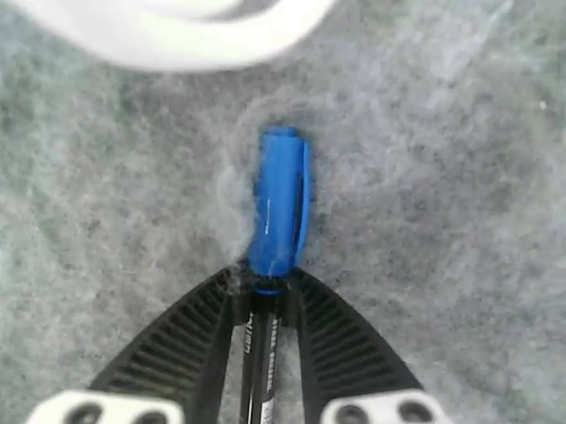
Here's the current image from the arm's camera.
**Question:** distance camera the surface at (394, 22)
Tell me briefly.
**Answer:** 105 mm, roughly.

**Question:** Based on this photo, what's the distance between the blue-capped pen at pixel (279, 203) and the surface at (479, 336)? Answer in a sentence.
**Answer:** I get 74 mm.

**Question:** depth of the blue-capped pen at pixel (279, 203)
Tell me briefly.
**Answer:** 116 mm or so.

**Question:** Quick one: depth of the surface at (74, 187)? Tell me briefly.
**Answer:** Around 122 mm.

